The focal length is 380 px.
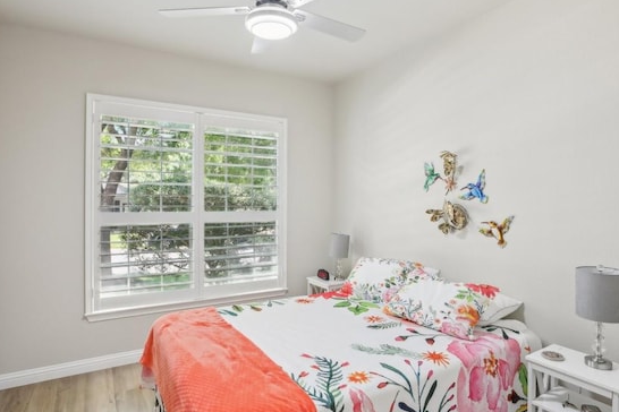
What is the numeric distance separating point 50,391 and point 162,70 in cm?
266

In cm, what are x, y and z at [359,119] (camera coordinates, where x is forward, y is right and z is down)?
(388, 51, -88)

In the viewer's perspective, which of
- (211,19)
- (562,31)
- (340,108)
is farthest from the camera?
(340,108)

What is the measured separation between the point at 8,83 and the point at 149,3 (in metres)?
1.26

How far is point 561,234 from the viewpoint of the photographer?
7.34 feet

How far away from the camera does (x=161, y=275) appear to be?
11.0 feet

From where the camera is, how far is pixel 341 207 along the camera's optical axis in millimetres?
4144

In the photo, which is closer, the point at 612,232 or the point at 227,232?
the point at 612,232

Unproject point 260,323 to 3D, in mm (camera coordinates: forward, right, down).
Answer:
(2423, -313, 747)

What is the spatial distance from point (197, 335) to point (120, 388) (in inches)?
47.6

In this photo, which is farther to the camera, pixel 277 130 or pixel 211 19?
pixel 277 130

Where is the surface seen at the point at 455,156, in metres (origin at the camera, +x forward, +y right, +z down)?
(2.86, 1.10, -0.37)

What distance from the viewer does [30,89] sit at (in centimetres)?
291

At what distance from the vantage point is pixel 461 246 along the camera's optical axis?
2.82m

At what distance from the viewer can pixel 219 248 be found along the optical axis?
11.8 feet

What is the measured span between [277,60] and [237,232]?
1664mm

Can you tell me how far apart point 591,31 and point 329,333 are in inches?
89.3

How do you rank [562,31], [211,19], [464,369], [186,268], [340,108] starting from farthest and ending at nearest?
1. [340,108]
2. [186,268]
3. [211,19]
4. [562,31]
5. [464,369]

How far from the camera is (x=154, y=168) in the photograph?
330 cm

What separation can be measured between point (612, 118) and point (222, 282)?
318 cm

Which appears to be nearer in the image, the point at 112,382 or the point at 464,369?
the point at 464,369

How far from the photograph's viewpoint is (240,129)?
3.73 m

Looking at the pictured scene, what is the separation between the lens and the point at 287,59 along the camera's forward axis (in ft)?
11.5
